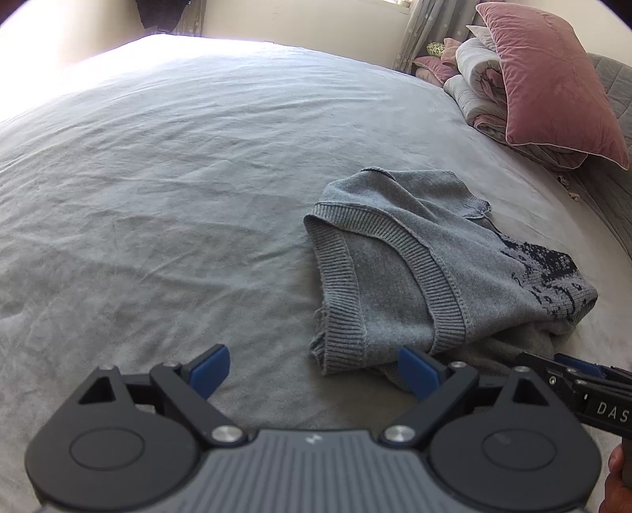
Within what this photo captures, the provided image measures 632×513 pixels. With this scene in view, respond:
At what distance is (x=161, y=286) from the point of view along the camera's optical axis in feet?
0.62

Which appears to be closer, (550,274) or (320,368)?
(320,368)

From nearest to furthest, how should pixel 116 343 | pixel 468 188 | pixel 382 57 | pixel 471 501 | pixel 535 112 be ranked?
pixel 471 501, pixel 116 343, pixel 468 188, pixel 535 112, pixel 382 57

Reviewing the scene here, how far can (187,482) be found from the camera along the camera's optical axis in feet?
0.14

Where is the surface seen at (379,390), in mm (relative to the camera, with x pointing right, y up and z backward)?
(42, -70, -174)

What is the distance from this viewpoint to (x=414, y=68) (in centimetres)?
163.8

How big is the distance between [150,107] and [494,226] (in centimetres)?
55.1

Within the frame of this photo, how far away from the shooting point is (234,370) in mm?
164

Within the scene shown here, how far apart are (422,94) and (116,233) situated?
1.01m

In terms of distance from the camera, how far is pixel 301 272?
0.717 feet

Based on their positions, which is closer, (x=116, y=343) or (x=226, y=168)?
(x=116, y=343)

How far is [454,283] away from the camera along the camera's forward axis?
0.19m

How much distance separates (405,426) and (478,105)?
983mm

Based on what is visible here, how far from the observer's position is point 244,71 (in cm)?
58.8

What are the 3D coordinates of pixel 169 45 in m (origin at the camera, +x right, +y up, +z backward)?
(-0.574, 0.930, -0.791)

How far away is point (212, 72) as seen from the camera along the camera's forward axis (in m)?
0.55

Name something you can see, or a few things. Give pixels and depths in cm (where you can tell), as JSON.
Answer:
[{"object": "sweater", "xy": [434, 276], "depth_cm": 19.6}, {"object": "pink pillow", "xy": [553, 78]}, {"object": "bed", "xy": [166, 51], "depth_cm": 70.8}]

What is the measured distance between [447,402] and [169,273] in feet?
0.64
